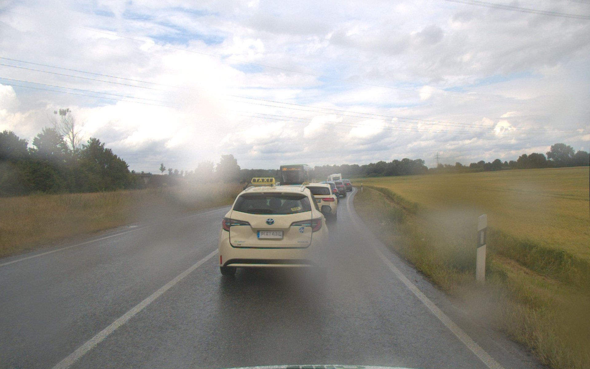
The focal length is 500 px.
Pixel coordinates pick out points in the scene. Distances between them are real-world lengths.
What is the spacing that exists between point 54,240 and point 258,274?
7997mm

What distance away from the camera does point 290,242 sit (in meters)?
7.10

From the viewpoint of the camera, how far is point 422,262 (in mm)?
9169

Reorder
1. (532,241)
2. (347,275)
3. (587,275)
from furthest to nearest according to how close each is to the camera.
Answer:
(532,241) → (587,275) → (347,275)

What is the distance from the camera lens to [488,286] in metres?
7.01

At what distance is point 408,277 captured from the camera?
809cm

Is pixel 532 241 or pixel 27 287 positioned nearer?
pixel 27 287

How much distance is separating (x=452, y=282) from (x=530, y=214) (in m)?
19.4

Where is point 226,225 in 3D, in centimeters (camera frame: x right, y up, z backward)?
(-109, -62, -737)

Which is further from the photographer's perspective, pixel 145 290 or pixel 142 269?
pixel 142 269

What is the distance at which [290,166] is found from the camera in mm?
50924

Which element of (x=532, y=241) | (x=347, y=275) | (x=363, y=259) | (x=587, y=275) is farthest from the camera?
(x=532, y=241)

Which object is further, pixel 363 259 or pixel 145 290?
pixel 363 259

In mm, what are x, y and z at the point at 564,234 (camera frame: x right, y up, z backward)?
(8866, -1674, -16605)

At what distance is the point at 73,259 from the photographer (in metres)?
9.74

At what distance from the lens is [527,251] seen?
14345 mm

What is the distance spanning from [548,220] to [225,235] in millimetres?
18616

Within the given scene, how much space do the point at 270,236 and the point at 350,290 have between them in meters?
1.36

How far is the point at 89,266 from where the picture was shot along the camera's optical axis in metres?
8.98

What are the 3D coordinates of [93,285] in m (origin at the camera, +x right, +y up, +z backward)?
(-3.10, -1.49, -7.47)

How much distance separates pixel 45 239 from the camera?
42.4 feet

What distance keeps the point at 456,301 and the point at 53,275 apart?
634 centimetres

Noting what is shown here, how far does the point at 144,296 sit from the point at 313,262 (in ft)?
7.73
